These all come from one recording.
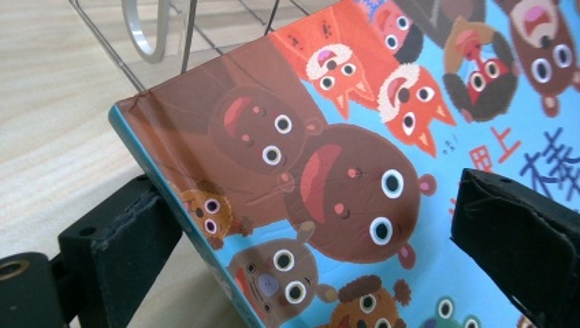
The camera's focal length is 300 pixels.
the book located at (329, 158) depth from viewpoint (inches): 3
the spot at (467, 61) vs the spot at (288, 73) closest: spot at (288, 73)
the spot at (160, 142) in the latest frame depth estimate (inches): 3
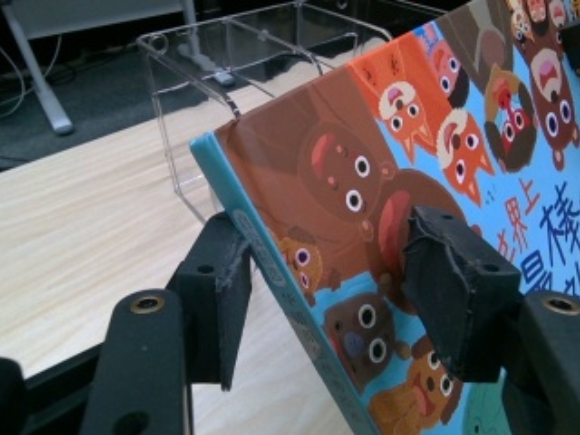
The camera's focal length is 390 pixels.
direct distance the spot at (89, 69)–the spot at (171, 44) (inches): 80
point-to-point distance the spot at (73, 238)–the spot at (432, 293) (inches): 13
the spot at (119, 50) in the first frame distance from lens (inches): 8
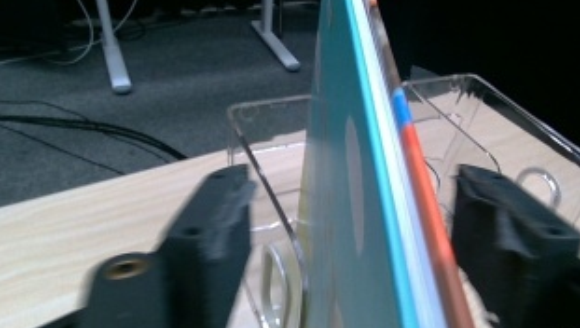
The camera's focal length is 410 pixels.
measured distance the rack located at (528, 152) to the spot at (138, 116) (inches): 57
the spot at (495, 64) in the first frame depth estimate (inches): 5
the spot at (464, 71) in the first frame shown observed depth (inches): 4
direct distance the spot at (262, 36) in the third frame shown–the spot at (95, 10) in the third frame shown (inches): 30
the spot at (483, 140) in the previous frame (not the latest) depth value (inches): 6
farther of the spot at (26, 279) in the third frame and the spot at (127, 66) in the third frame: spot at (127, 66) in the third frame
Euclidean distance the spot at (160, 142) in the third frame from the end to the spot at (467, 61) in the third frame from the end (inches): 4
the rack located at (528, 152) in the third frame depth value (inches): 13
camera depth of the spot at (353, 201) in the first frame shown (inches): 4
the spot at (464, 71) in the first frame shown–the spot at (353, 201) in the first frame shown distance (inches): 3
